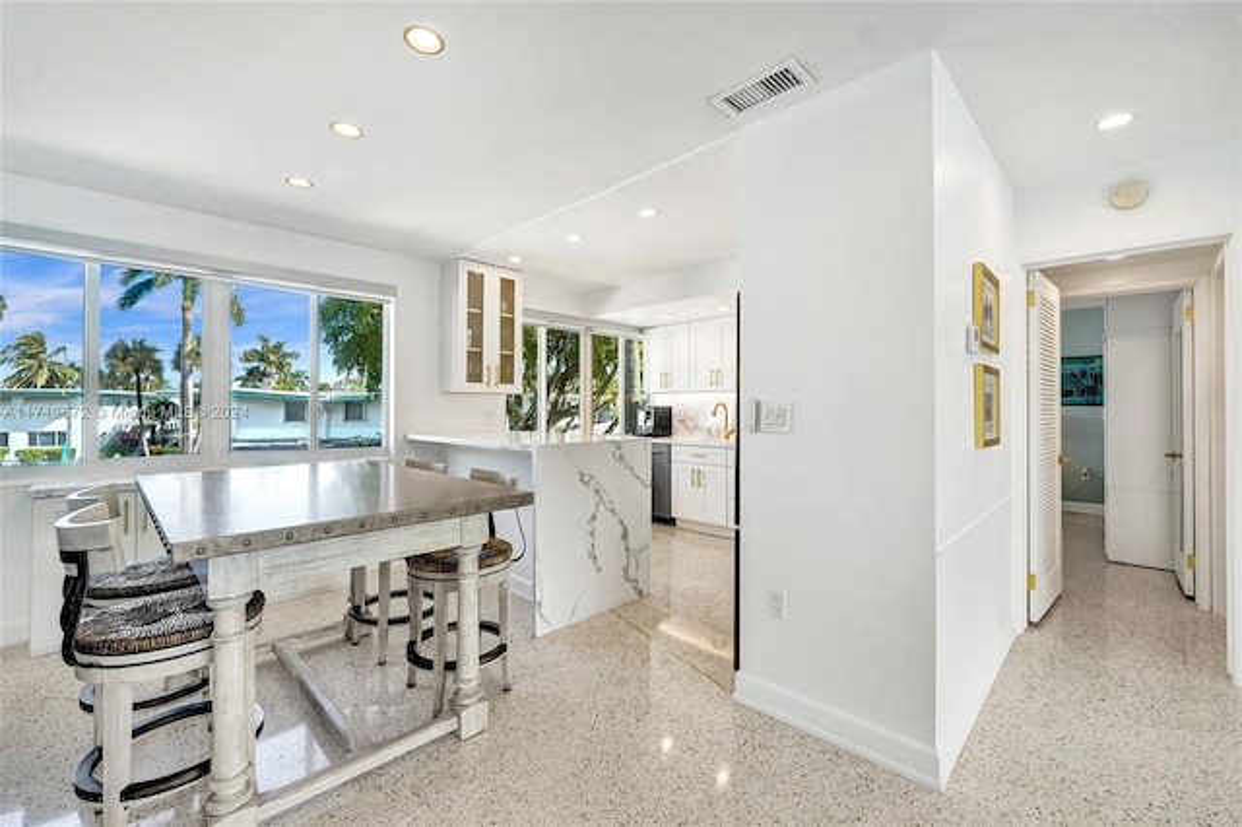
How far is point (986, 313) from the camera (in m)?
2.416
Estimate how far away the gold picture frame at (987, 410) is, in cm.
243.0
